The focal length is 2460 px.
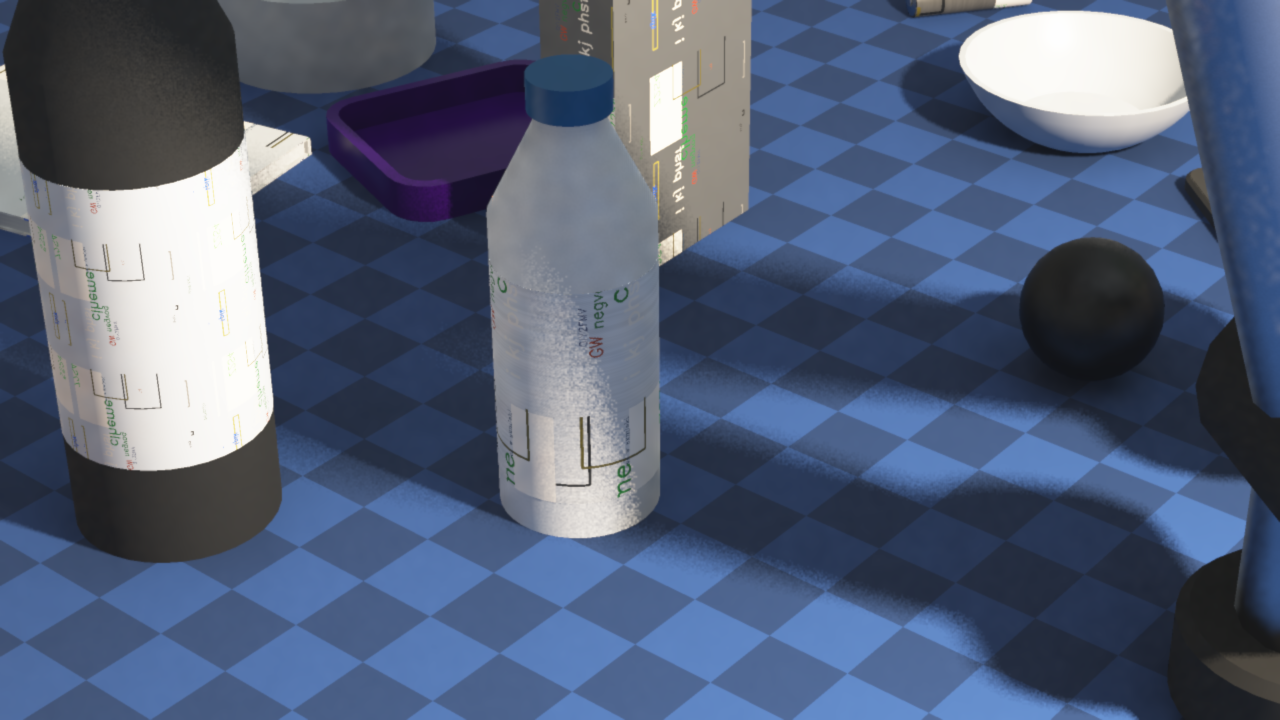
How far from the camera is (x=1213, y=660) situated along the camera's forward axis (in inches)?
30.50

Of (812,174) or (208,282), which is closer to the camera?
(208,282)

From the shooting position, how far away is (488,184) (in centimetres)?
110.5

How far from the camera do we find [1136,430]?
0.949 metres

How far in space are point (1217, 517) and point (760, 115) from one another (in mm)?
374

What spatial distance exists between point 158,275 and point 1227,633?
369mm

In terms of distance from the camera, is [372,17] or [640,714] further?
[372,17]

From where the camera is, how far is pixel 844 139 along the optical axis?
116.8cm

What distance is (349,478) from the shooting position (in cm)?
92.6

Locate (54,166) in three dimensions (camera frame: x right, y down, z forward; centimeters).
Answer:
(-19.2, -6.3, 80.4)

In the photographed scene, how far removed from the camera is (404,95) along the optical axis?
117.9 cm

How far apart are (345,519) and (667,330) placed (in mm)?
180

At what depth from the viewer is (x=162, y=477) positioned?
0.862m

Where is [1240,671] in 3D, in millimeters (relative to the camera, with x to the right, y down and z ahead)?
(188, 97, 768)

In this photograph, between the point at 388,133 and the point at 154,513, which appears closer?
the point at 154,513

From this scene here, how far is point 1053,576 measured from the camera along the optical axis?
86.9cm

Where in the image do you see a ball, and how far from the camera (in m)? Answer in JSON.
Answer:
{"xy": [1091, 309], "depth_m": 0.944}

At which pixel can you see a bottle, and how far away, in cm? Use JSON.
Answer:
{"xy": [575, 313], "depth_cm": 84.2}

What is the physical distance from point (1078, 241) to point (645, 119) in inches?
7.32
